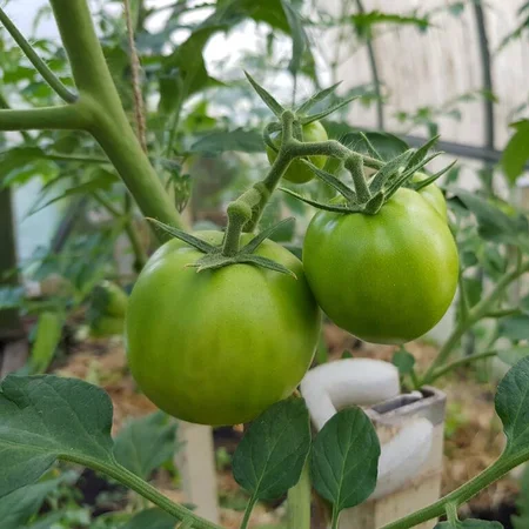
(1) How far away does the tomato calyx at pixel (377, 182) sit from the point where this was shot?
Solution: I'd say 13.1 inches.
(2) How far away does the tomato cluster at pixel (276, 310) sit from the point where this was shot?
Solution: I'd say 12.9 inches.
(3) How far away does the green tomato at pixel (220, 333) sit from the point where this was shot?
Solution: I'd say 12.5 inches.
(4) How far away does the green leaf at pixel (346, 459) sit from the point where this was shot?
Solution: I'd say 14.0 inches.
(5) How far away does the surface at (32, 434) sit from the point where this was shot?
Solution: I'd say 13.3 inches.
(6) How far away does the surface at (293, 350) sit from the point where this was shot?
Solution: I'd say 13.2 inches.
